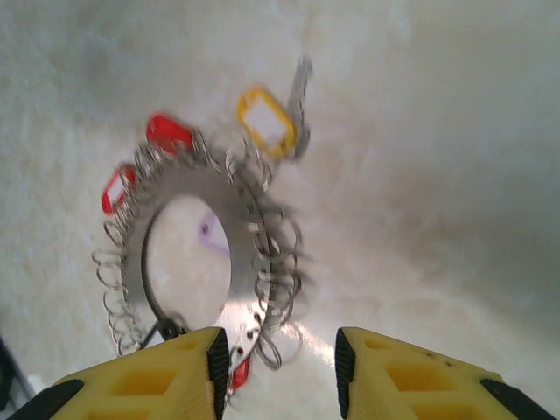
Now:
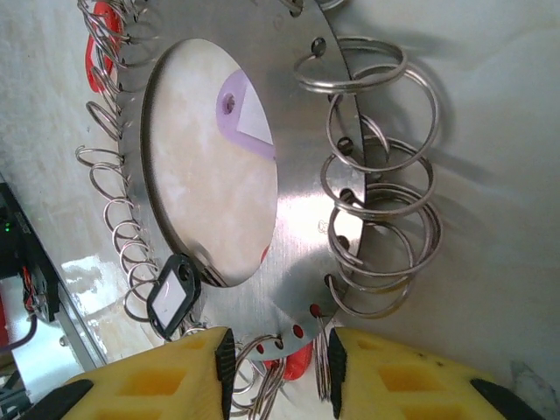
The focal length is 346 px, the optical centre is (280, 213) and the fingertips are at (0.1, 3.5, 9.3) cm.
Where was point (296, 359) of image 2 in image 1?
[239, 374]
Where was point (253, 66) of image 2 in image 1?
[220, 211]
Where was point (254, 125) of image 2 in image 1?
[219, 240]
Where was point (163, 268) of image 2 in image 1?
[149, 332]
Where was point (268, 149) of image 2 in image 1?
[226, 253]
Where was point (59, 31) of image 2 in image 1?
[79, 175]
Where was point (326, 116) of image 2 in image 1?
[254, 237]
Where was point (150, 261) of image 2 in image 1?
[136, 330]
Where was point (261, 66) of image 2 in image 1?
[224, 212]
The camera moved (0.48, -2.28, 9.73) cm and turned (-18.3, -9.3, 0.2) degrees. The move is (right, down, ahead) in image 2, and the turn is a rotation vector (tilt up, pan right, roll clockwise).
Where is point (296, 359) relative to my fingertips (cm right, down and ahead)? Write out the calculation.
Match in image 1: (239, 374)
Lens distortion: small
Corrected for the turn = (239, 374) rotated by (18.3, 9.3, -0.2) degrees = (297, 253)
Shift in y = 253 - 359 = -106 px
Pixels from centre = 253 - 213 = 40 px
Depth = (focal length * move down - pixels from centre * move ahead) / shift = (346 * (-2.28) - 40 * 9.73) / (-106) = (-788.88 - 389.2) / (-106) = -1178.08 / (-106) = 11.1 cm
Right of the camera = (x - centre x) * depth / focal length = (296 - 280) * 11.1 / 346 = 0.5 cm
Down from the camera = (y - centre y) * depth / focal length = (359 - 213) * 11.1 / 346 = 4.7 cm
From the fingertips = (right, down, depth) - fingertips = (0.5, 4.7, 11.1) - (0.1, 3.5, 9.3) = (0.4, 1.2, 1.8) cm
Between the fingers? no
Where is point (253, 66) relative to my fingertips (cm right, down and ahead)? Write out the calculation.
Match in image 1: (220, 211)
Lens distortion: small, but there's too little parallax to triangulate reliably
Depth ~ 9.5 cm
Right of the camera = (x - centre x) * depth / focal length = (253 - 280) * 9.5 / 346 = -0.7 cm
Down from the camera = (y - centre y) * depth / focal length = (66 - 213) * 9.5 / 346 = -4.0 cm
From the fingertips = (right, down, depth) - fingertips = (-0.7, -4.0, 9.5) - (0.1, 3.5, 9.3) = (-0.8, -7.5, 0.2) cm
Between the fingers? no
